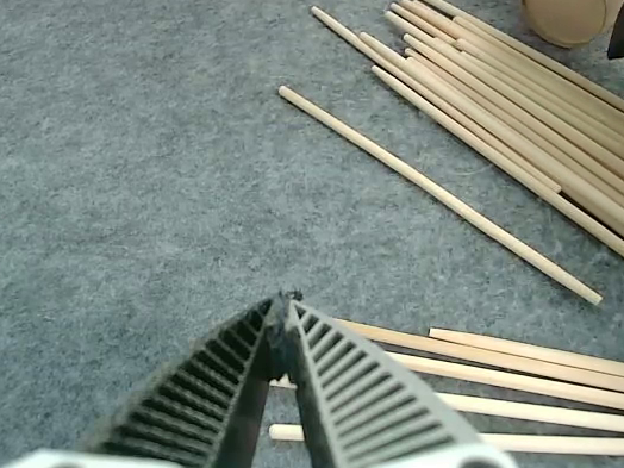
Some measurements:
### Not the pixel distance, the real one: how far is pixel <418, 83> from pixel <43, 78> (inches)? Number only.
9.1

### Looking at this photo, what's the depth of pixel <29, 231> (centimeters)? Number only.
26.8

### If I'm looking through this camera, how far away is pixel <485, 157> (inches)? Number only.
10.9

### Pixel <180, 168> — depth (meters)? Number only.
0.284

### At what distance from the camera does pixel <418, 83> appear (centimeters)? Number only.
30.2

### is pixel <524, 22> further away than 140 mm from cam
yes

